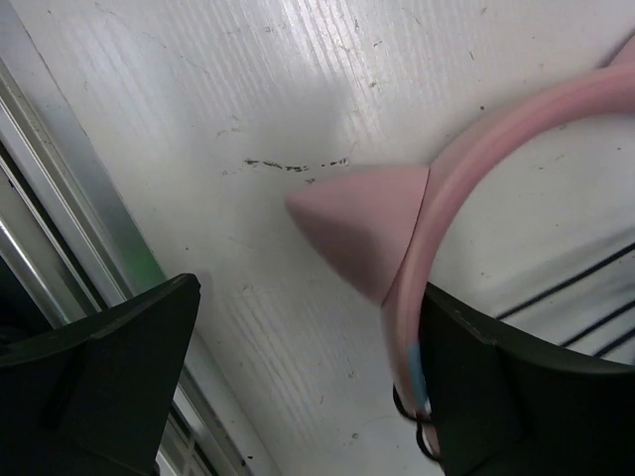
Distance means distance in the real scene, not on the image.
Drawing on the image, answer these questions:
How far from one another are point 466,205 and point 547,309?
0.217ft

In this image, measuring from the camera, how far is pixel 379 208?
5.58 inches

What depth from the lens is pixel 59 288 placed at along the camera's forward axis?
0.557 feet

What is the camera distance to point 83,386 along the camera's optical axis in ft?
0.262

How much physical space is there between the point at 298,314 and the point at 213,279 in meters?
0.040

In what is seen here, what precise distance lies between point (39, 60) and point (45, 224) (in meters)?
0.069

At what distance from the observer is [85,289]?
0.184m

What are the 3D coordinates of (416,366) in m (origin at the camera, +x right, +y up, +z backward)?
(0.035, -0.044, -0.138)

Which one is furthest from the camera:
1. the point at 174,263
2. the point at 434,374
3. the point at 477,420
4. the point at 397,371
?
the point at 174,263

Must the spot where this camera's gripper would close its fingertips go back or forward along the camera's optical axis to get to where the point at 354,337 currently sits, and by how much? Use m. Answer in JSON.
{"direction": "forward", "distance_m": 0.031}

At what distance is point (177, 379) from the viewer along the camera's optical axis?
0.436ft

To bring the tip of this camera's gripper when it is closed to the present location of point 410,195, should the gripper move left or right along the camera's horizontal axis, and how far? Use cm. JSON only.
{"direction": "right", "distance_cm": 3.9}

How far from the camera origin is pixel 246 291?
6.74 inches

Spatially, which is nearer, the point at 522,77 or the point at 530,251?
the point at 522,77

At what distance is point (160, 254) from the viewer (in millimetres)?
164

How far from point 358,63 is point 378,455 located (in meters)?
0.189

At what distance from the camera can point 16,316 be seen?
161 millimetres

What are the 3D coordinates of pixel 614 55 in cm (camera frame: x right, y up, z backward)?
(11.1, 7.0, -14.4)

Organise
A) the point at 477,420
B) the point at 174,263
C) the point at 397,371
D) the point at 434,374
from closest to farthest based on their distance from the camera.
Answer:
1. the point at 477,420
2. the point at 434,374
3. the point at 397,371
4. the point at 174,263

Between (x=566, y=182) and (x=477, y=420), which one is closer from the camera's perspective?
(x=477, y=420)

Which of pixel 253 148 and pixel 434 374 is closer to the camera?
pixel 434 374

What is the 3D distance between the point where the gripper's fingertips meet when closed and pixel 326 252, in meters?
0.019

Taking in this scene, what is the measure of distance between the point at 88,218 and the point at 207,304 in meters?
0.066

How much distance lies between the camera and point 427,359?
0.421 ft

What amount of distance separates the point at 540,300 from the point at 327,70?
5.39 inches

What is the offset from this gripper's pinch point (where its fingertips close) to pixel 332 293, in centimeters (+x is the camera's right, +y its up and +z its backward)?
(1.3, -0.6, -2.3)

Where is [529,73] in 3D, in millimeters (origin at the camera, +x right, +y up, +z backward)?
(80, 63, -145)
